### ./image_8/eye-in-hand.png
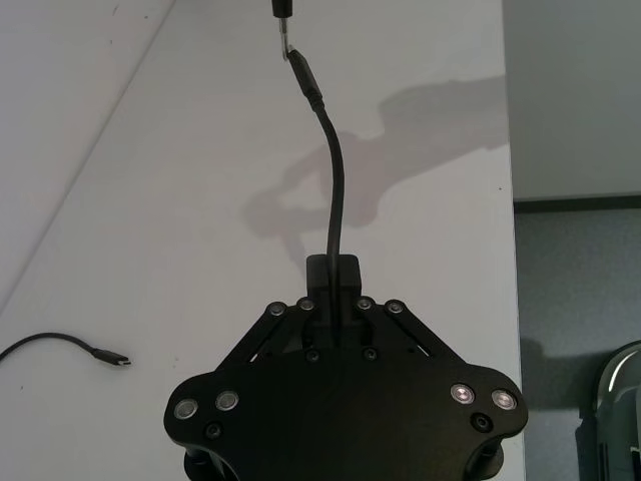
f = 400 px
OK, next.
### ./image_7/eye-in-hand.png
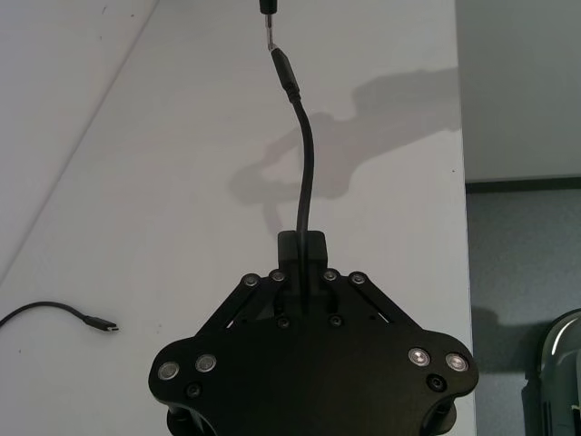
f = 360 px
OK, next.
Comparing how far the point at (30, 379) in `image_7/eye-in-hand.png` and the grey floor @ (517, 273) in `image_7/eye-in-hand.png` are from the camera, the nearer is the point at (30, 379) in `image_7/eye-in-hand.png`.
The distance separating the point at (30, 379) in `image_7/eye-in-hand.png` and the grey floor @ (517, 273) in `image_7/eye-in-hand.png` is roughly 43.4in.
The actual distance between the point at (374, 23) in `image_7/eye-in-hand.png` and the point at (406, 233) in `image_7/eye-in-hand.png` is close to 10.6in.
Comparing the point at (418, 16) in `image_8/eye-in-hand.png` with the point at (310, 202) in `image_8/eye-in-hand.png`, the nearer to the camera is the point at (310, 202) in `image_8/eye-in-hand.png`.
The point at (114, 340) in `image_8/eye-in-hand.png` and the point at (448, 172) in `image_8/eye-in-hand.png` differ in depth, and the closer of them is the point at (448, 172) in `image_8/eye-in-hand.png`.
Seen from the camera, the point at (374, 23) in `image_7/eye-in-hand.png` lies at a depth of 15.8in.
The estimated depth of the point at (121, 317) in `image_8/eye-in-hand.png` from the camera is 13.9in.
